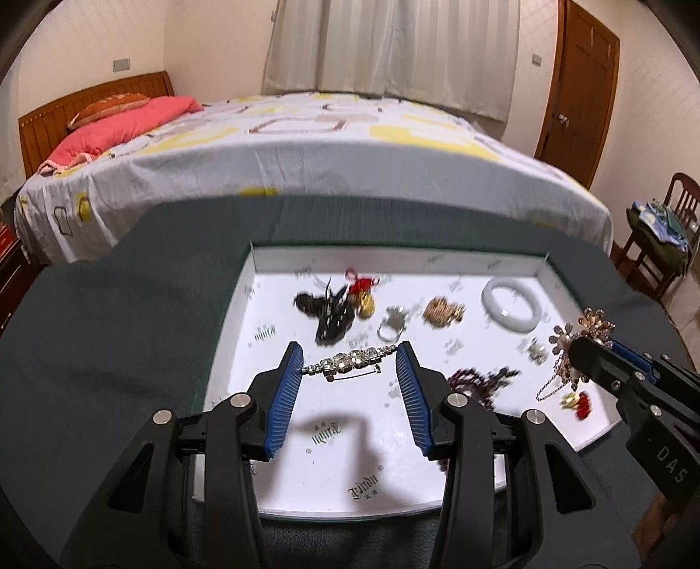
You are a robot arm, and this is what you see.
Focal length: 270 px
Input: Identify the one closer to the camera: the long rhinestone bar brooch near (350, 362) or the surface at (166, 201).
Output: The long rhinestone bar brooch near (350, 362)
Input: So how far away from us is the bed near (306, 144) in this picture? A rough figure will do.
Output: About 41cm
Input: Find the distance between the surface at (389, 335) and the bed near (306, 144). A rough figure will do.
Output: About 36cm
Input: How far is the long rhinestone bar brooch near (350, 362) to the surface at (443, 102)? A rough figure will do.
Output: About 182cm
Input: What is the distance between the camera and the black hair ornament near (330, 317)? A rough figure will do.
Output: About 20cm
Input: Camera distance of the surface at (269, 500)? A rough figure will do.
Output: About 11cm
Input: Which would the camera see as farther away: the surface at (477, 279) or the surface at (389, 335)?
Output: The surface at (477, 279)
Input: Need the farther of the shallow white tray near (252, 280) and the surface at (287, 377) from the camera.
Output: The shallow white tray near (252, 280)
